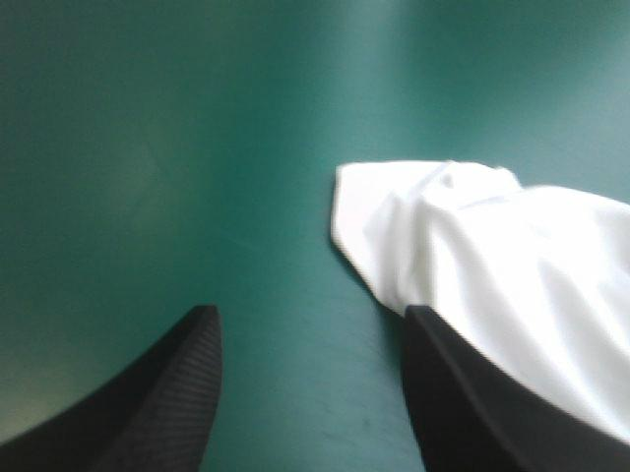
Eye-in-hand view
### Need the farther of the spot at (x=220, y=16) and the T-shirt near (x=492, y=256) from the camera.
the spot at (x=220, y=16)

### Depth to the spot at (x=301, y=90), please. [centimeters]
The camera is 38 centimeters from the spot at (x=301, y=90).

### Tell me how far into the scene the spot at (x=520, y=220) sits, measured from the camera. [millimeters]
Roughly 341 millimeters from the viewpoint.

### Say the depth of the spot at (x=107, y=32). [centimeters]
Somewhere near 38 centimeters.

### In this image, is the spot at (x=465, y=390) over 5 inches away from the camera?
No

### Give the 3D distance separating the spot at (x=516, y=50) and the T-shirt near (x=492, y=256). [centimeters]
Roughly 22 centimeters.

